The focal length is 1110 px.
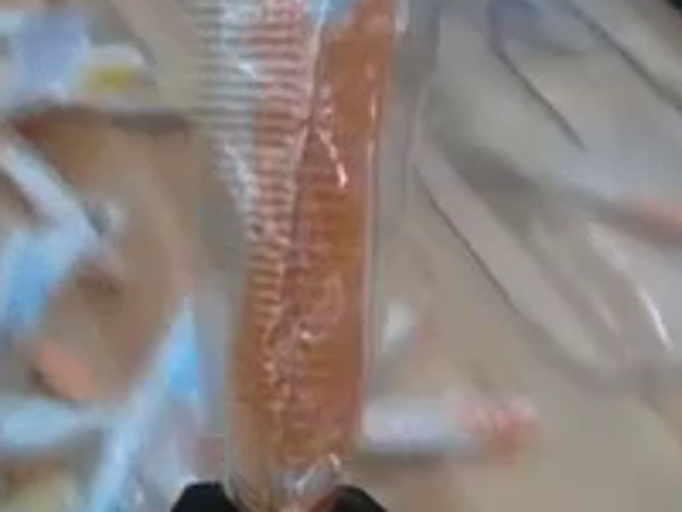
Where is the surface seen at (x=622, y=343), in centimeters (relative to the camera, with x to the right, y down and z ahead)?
(10.0, 3.2, 41.9)

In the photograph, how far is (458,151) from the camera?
0.48m

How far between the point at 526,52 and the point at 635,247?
137 mm

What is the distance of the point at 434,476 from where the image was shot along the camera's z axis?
0.34m

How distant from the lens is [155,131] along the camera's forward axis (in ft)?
1.38

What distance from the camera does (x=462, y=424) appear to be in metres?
0.35

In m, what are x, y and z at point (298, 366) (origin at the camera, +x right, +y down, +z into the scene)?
(-0.004, 0.009, 0.091)

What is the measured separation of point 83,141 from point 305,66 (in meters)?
0.33

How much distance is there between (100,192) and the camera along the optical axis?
38.5 cm

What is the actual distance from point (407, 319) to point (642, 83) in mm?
248

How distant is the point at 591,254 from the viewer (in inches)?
17.84

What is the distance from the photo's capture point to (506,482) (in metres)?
0.35

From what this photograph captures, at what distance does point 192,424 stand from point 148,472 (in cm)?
2.0

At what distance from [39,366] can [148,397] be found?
1.69 inches

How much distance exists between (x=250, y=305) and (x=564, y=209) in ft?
1.29

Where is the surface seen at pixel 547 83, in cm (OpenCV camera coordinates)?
(9.3, -7.9, 54.6)

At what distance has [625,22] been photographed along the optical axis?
2.027 ft

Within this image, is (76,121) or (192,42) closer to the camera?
(76,121)

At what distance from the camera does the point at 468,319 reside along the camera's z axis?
0.40 metres
